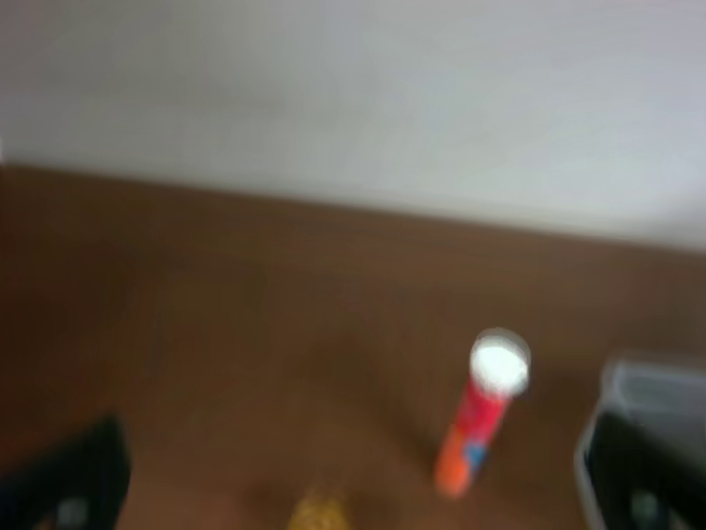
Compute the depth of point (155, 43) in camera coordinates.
57.3 centimetres
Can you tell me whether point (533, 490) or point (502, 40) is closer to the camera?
point (533, 490)
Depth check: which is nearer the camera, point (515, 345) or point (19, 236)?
point (515, 345)
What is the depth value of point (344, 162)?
63.9 centimetres
